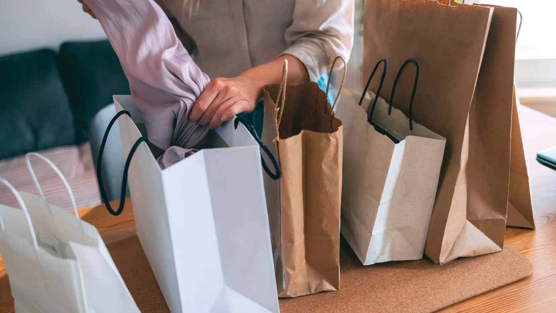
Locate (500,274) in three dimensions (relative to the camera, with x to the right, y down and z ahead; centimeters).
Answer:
(33, 17, 57)

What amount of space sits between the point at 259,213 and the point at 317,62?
38cm

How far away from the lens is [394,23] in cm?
65

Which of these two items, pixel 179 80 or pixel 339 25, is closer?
pixel 179 80

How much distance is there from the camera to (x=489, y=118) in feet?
1.79

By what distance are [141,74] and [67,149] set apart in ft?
4.67

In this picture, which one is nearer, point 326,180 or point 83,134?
point 326,180

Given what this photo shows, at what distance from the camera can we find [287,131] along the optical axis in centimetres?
67

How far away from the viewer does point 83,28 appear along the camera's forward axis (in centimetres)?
190

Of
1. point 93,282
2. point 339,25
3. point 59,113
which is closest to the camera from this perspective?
point 93,282

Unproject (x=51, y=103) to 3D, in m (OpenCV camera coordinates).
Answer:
(-1.00, -0.23, 1.69)

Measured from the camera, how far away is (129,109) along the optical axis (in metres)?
0.63

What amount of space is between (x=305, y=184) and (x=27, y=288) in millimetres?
372

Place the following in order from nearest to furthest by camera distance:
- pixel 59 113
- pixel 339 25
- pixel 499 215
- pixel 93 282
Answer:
pixel 93 282, pixel 499 215, pixel 339 25, pixel 59 113

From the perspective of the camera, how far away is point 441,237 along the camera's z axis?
580 mm

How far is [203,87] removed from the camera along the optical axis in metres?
0.55

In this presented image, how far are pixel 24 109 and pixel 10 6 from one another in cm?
50

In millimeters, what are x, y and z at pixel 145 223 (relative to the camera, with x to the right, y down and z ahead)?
(-200, 102, 582)

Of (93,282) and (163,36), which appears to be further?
(163,36)

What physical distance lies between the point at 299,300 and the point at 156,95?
36 centimetres

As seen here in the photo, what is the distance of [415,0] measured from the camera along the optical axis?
1.98 ft

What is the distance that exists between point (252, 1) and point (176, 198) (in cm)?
45

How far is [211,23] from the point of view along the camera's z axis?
0.74 meters
